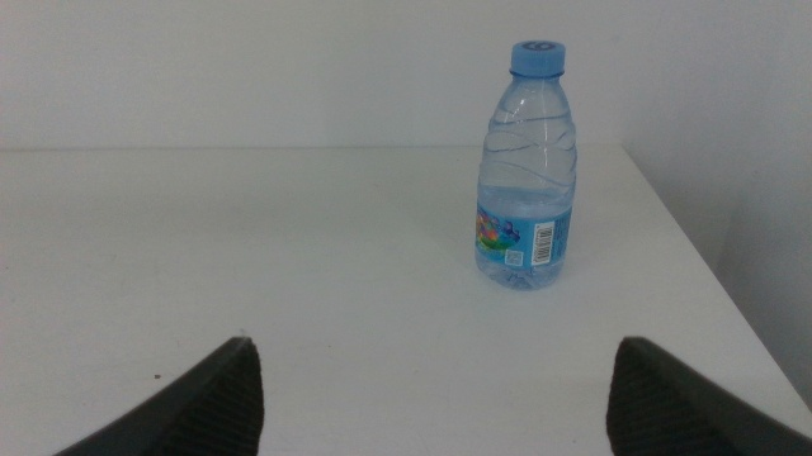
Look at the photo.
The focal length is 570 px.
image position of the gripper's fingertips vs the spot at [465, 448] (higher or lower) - higher
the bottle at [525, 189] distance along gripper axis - 9.8 inches
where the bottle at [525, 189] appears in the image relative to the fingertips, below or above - above
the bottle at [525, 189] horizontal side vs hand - right
